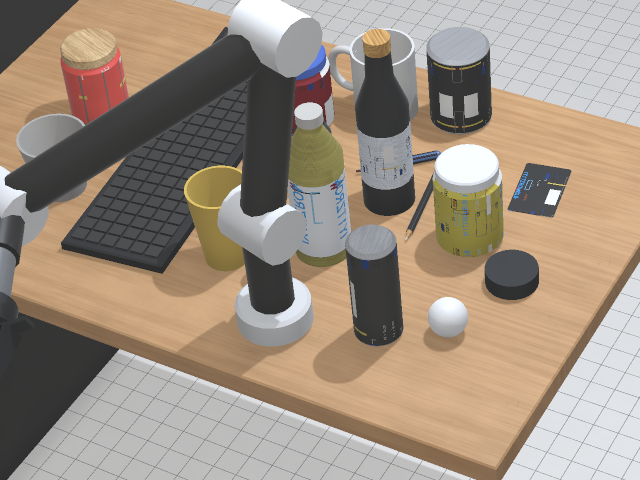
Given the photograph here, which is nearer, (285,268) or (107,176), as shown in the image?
(285,268)

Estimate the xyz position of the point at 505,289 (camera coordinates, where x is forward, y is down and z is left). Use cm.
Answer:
(209.6, 5.3, -20.0)

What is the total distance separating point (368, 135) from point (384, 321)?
0.753 feet

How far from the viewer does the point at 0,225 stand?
1.944 meters

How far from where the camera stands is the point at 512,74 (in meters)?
3.491

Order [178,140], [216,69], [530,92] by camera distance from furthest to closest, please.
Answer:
[530,92] → [178,140] → [216,69]

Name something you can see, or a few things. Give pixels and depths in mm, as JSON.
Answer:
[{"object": "jar", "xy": [468, 200], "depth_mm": 2098}, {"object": "can", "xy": [374, 285], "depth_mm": 2005}]

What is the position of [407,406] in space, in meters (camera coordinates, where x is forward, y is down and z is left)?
(2.003, 0.172, -0.090)

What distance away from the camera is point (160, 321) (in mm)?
2128

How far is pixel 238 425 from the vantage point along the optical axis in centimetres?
291.5

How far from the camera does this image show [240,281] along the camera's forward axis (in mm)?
2164

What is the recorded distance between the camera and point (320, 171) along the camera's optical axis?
6.820 ft

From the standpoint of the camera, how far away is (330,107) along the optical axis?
2.336m

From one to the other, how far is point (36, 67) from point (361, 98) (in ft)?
1.799

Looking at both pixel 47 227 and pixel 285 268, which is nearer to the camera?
pixel 285 268

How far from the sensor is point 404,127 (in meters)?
2.152

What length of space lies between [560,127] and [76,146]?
2.133 ft

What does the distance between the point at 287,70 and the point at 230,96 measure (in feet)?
1.689
